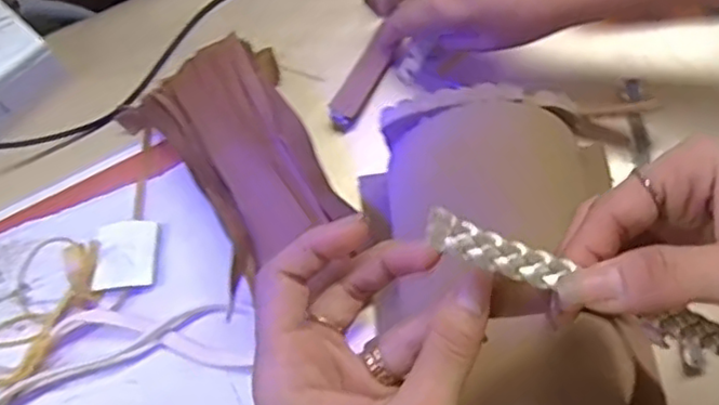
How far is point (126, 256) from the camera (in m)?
0.428
